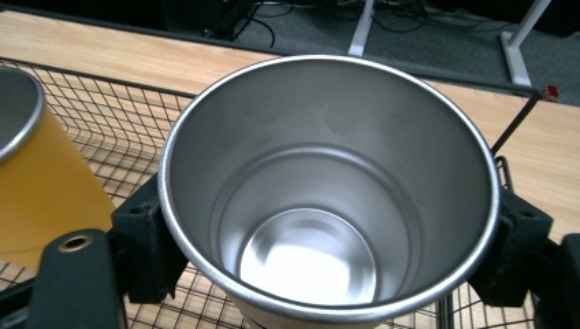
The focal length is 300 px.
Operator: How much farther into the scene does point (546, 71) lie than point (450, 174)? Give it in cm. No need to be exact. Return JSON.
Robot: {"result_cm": 129}
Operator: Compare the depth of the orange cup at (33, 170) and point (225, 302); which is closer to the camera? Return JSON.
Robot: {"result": "orange cup at (33, 170)"}
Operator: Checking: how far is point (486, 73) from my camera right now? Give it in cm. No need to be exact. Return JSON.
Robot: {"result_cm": 137}
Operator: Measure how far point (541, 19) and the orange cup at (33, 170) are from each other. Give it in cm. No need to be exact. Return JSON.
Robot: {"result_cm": 215}
